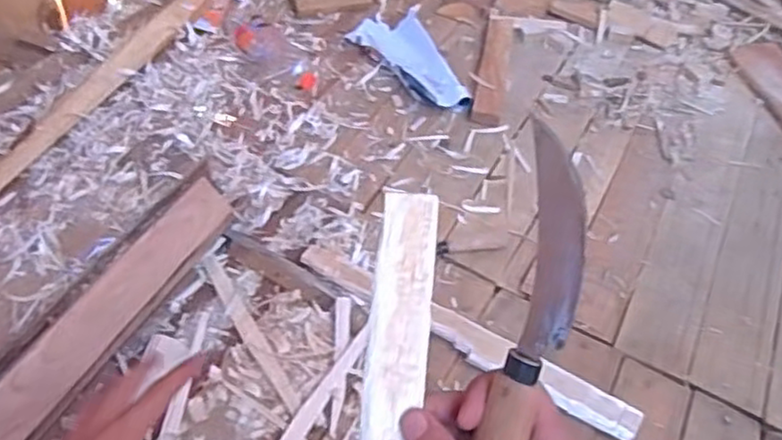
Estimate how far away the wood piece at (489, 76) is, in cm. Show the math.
Endpoints: (499, 15), (485, 126)
Real size ≈ 19.8 cm
Apparent size = √((499 − 485)² + (126 − 15)²) = 112 px
Focal length ≈ 690 px
Depth = focal length × real size / apparent size = 690 × 19.8 / 112 = 122.0 cm
